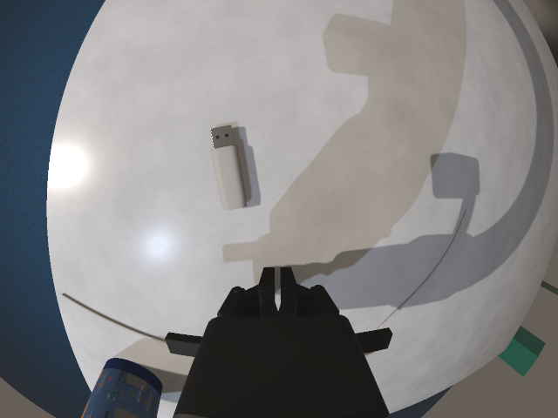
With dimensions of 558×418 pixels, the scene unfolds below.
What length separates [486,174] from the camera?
177mm

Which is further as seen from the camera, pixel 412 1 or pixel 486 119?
pixel 486 119

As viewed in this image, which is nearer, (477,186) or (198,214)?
(198,214)

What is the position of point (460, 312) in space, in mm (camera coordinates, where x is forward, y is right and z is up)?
(223, 261, -148)

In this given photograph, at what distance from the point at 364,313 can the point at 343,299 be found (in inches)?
1.32

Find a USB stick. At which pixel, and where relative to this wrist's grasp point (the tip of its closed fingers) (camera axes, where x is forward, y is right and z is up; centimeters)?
(227, 169), offset (-3.0, -2.7, 7.2)

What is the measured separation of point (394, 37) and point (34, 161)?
1.628m

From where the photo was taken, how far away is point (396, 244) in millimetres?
166

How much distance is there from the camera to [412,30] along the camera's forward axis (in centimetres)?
12.8

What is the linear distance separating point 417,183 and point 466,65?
0.159 m

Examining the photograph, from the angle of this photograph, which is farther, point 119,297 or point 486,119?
point 486,119

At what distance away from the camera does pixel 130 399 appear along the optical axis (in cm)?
11.0

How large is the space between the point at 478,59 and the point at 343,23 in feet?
0.633

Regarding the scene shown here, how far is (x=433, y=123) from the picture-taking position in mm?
150

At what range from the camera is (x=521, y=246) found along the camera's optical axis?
9.62 inches

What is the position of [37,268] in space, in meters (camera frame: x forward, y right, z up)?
(0.833, -1.612, -0.399)

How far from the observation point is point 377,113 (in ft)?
0.458

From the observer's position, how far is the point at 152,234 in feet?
0.427
